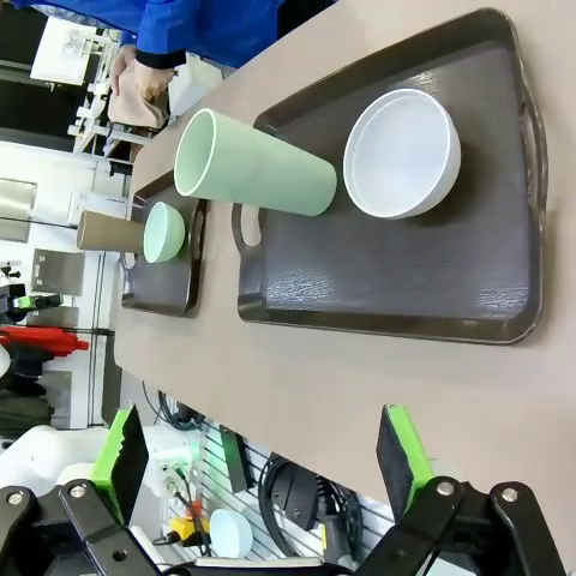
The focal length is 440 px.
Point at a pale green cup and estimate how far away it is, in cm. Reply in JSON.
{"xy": [227, 161], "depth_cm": 37.6}
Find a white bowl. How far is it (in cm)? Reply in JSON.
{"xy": [402, 149], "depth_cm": 37.5}
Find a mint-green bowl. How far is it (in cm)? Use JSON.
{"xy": [166, 227], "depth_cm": 73.3}
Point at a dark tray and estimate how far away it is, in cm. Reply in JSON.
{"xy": [454, 273], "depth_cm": 33.8}
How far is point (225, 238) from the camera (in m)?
0.68
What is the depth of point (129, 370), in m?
1.02
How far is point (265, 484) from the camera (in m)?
0.74
